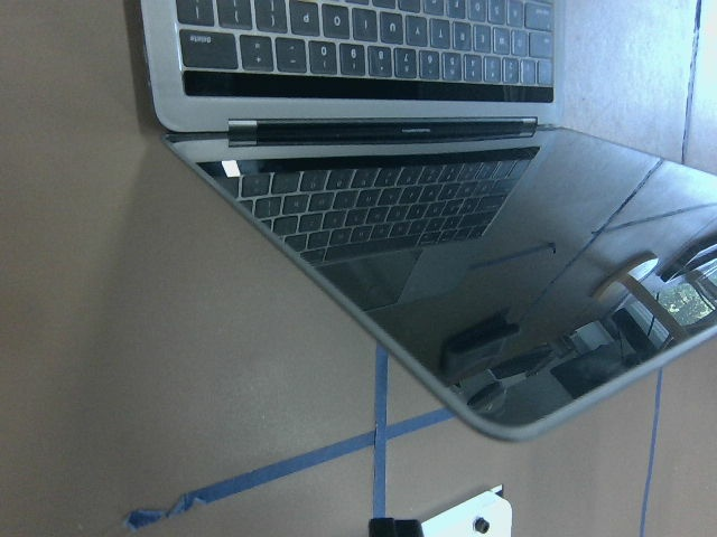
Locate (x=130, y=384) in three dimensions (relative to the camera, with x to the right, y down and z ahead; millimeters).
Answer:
(-109, 54, 250)

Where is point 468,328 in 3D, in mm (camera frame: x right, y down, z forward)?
(27, 14, 130)

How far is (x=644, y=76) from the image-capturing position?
0.477m

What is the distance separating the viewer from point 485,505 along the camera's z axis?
415mm

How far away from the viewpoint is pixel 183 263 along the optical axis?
0.256 metres

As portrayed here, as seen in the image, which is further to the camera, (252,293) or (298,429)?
(298,429)

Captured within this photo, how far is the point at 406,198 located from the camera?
0.211m

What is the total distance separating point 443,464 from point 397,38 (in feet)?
0.971

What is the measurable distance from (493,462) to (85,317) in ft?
1.082

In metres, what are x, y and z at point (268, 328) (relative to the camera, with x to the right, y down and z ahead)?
(-0.050, 0.031, 0.288)

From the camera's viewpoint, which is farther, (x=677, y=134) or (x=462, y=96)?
(x=677, y=134)

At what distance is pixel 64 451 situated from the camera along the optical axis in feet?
0.777

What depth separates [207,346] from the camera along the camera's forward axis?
0.884 ft

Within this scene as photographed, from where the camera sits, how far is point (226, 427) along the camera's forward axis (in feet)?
0.926

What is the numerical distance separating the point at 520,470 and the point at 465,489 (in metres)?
0.069

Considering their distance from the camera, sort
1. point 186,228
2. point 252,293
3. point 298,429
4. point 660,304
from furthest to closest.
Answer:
point 298,429 > point 252,293 > point 186,228 > point 660,304

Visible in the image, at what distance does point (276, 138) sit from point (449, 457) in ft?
0.877

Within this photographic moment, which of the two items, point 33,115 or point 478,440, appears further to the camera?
point 478,440

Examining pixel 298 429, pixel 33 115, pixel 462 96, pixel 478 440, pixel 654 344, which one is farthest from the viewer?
pixel 478 440

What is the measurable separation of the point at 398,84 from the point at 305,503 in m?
0.259

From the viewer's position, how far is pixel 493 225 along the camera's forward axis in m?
0.195

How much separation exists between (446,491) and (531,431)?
0.324 meters

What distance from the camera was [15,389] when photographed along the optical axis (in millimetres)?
222
